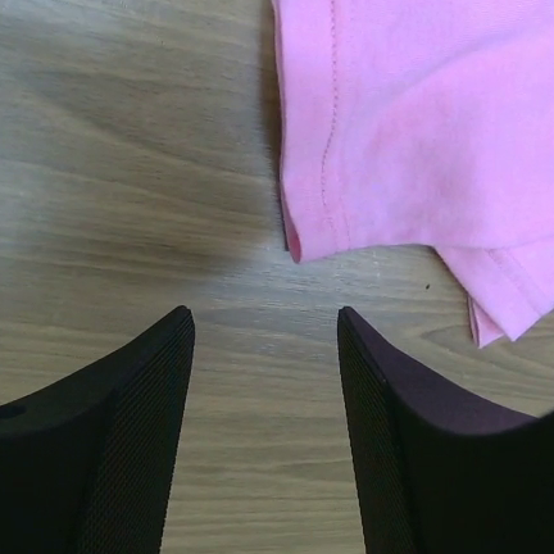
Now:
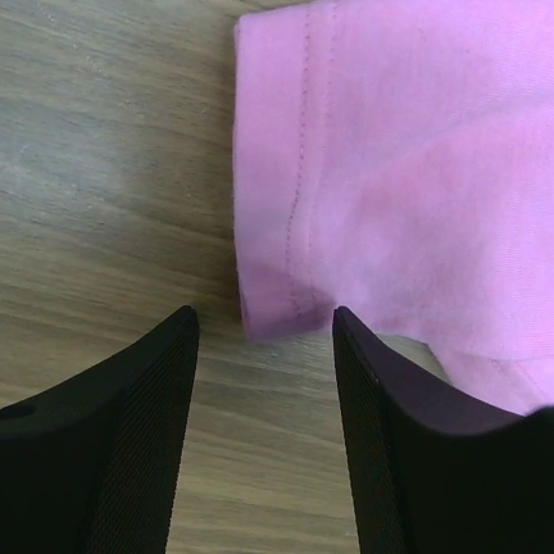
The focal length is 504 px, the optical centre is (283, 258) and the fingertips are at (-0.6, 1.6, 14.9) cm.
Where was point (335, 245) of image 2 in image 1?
[359, 173]
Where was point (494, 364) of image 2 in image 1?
[490, 255]
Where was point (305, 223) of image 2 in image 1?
[336, 157]
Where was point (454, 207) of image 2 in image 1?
[449, 128]
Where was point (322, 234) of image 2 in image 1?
[348, 165]
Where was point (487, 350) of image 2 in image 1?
[485, 242]
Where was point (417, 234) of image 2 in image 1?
[422, 154]
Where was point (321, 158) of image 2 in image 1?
[348, 98]
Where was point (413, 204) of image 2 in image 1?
[417, 130]
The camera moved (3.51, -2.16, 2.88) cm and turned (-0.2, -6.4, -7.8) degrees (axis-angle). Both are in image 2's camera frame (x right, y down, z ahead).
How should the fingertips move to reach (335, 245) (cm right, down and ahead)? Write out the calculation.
In image 1: (359, 173)
Lens distortion: small
With the camera's turn undone = (359, 173) rotated by (0.2, 6.4, 7.8) degrees = (429, 184)
Parallax in x = 429 - 335 = 94 px
Pixels from centre = 429 - 283 = 146 px
Depth = (focal length * move right - pixels from centre * move ahead) / parallax = (504 * 3.51 - 146 * 2.88) / 94 = (1769.04 - 420.48) / 94 = 1348.56 / 94 = 14.3 cm
Right of the camera = (x - centre x) * depth / focal length = (335 - 283) * 14.3 / 504 = 1.5 cm
Down from the camera = (y - centre y) * depth / focal length = (245 - 258) * 14.3 / 504 = -0.4 cm
From the fingertips = (right, down, depth) - fingertips = (1.5, -0.4, 14.3) - (-0.6, 1.6, 14.9) = (2.1, -2.0, -0.6) cm
Is that point where the fingertips would close? maybe
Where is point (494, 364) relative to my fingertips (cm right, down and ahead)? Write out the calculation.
In image 1: (490, 255)
Lens distortion: small
With the camera's turn undone = (490, 255) rotated by (0.2, 6.4, 7.8) degrees = (558, 287)
Parallax in y = 287 - 364 = -77 px
Pixels from centre = 287 - 258 = 29 px
Depth = (focal length * move down - pixels from centre * move ahead) / parallax = (504 * (-2.16) - 29 * 2.88) / (-77) = (-1088.64 - 83.52) / (-77) = -1172.16 / (-77) = 15.2 cm
Right of the camera = (x - centre x) * depth / focal length = (494 - 283) * 15.2 / 504 = 6.4 cm
Down from the camera = (y - centre y) * depth / focal length = (364 - 258) * 15.2 / 504 = 3.2 cm
From the fingertips = (right, down, depth) - fingertips = (6.4, 3.2, 15.2) - (-0.6, 1.6, 14.9) = (7.0, 1.6, 0.3) cm
Is that point where the fingertips would close? no
